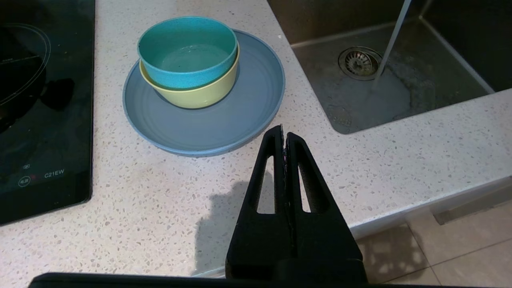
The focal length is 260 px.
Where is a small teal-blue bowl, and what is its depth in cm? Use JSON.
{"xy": [187, 47], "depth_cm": 34.8}
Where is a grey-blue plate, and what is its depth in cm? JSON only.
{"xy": [207, 131], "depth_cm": 30.6}
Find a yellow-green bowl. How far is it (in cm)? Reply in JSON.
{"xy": [203, 96], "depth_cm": 29.8}
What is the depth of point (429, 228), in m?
1.066
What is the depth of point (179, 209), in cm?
26.7
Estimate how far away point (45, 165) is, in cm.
29.0
